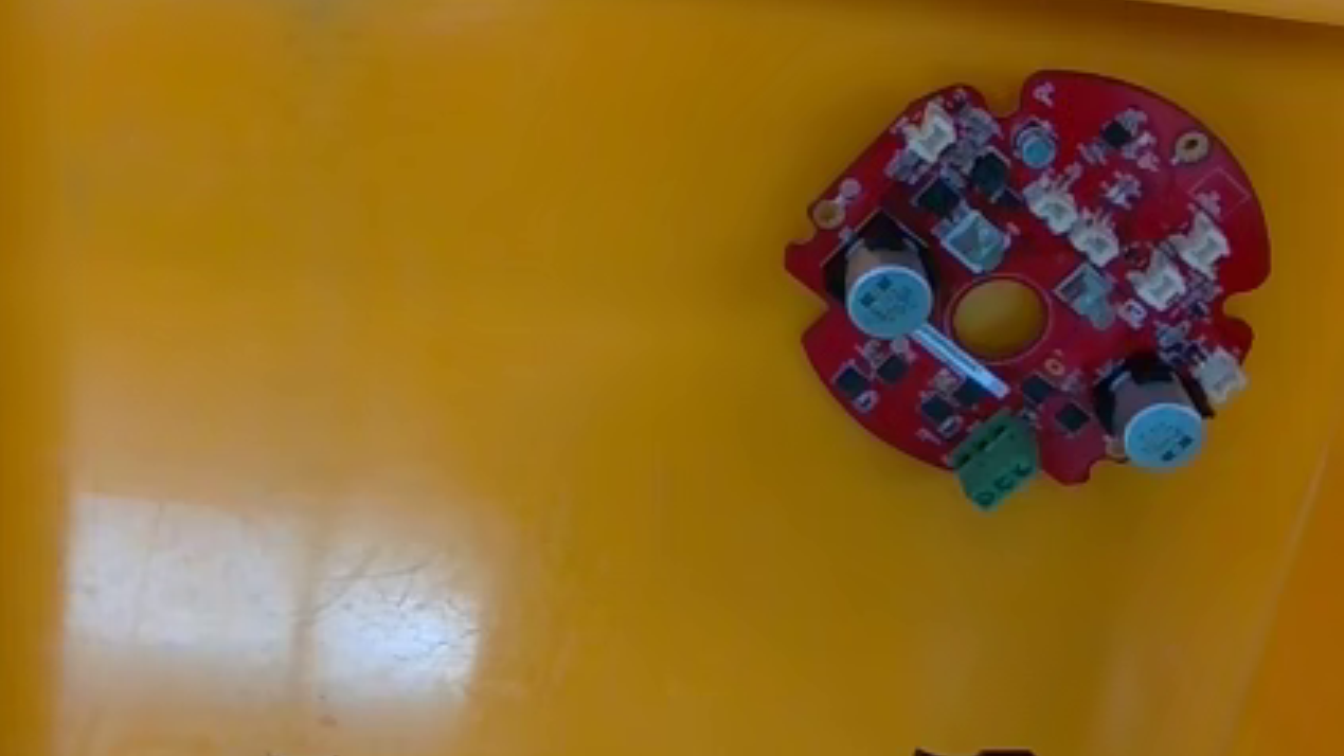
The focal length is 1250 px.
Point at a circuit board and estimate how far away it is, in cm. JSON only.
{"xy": [1126, 227], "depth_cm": 24.1}
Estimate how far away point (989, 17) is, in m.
0.241
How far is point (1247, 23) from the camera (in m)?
0.243
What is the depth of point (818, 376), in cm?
26.6
